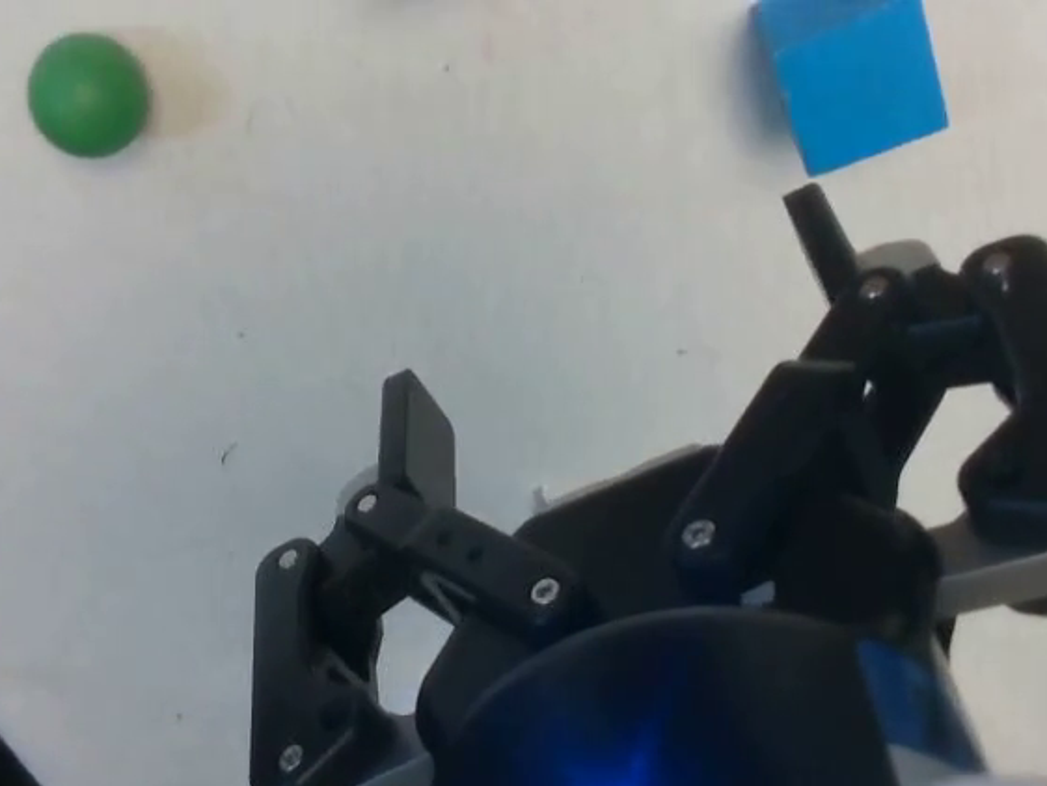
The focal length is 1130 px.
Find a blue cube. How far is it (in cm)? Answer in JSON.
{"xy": [854, 77], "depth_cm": 37.9}
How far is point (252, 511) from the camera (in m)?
0.584
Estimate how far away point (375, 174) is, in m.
0.463
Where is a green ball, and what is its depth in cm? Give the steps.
Pixel: (90, 94)
Endpoints: (27, 94), (151, 94)
Span in pixels = 151 - 27 = 124 px
Physical span ≈ 4.4 cm
Depth = focal length · physical span / span in pixels = 1130 · 4.4 / 124 = 40.1 cm
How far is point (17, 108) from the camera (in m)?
0.453
